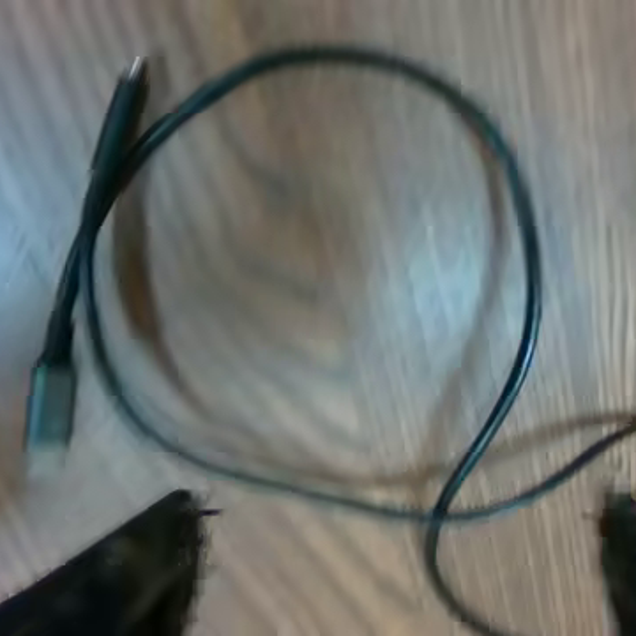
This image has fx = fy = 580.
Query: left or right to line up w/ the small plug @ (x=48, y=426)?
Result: left
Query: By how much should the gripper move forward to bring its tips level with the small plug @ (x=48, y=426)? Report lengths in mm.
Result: 62 mm
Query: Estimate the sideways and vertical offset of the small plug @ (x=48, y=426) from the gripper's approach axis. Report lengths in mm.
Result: left by 102 mm; down by 28 mm
